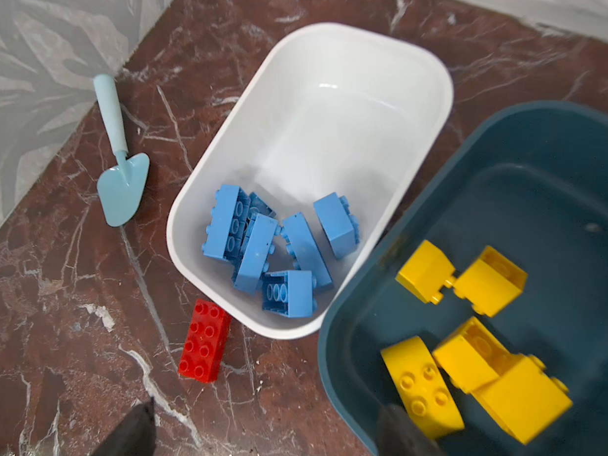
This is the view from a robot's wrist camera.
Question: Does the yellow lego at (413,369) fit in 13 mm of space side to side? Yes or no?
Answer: No.

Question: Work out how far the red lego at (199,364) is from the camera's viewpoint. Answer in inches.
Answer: 12

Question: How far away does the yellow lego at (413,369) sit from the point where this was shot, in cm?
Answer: 24

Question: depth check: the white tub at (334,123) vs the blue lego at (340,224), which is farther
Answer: white tub

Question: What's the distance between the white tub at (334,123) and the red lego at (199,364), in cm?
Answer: 25

